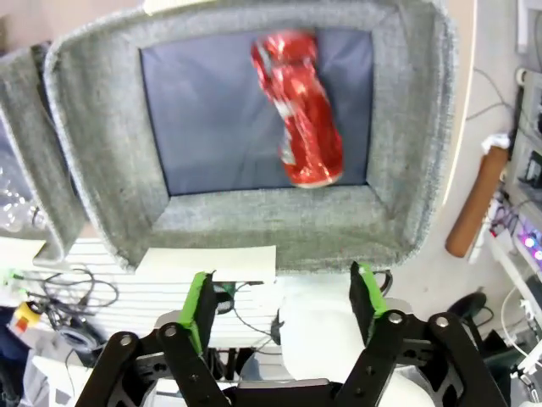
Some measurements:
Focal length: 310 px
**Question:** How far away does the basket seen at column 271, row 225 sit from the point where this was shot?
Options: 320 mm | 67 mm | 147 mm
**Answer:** 320 mm

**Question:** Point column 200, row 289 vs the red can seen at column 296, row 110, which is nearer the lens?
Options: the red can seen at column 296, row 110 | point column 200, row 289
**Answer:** point column 200, row 289

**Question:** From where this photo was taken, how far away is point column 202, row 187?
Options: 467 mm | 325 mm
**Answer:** 325 mm

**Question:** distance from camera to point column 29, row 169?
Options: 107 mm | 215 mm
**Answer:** 215 mm

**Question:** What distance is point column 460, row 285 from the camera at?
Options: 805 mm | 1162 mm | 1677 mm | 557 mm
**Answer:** 1677 mm

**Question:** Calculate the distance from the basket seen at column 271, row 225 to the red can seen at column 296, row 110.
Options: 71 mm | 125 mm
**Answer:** 125 mm

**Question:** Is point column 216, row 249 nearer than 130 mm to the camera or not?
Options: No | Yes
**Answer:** No

